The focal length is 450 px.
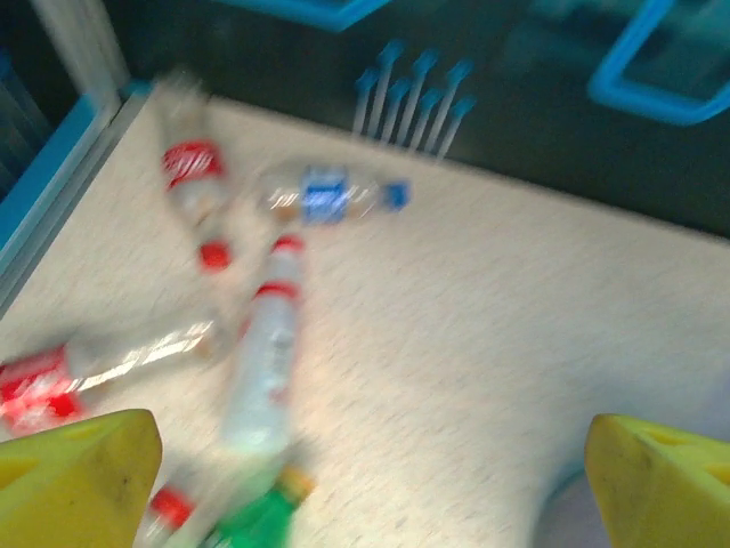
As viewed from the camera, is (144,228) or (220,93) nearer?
(144,228)

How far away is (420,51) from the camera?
447 millimetres

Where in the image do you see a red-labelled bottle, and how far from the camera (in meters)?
[188, 171], 0.433 meters

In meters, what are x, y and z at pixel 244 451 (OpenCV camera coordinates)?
(-0.092, 0.136, 0.337)

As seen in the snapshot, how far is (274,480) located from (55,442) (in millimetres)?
332

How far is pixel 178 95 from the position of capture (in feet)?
1.61

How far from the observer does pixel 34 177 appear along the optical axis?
0.47 meters

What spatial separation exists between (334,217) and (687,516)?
0.42 m

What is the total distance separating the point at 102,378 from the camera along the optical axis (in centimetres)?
35.8

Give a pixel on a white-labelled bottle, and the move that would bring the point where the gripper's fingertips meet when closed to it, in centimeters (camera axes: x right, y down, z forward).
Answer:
[265, 365], offset (-8.2, 4.0, 26.5)

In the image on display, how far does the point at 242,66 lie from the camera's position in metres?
0.51

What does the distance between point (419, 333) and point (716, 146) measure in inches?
14.79

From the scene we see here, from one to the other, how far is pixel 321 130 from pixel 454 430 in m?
0.38

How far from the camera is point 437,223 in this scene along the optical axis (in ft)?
1.70

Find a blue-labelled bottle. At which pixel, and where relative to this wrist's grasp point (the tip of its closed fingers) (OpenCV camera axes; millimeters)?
[325,196], offset (-41, -111, 355)

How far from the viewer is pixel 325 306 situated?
0.45m

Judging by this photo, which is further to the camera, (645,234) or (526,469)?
(645,234)

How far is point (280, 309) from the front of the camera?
0.39 metres

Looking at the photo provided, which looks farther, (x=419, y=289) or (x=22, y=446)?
(x=419, y=289)

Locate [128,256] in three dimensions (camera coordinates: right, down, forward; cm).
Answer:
(-23.8, -1.7, 44.3)
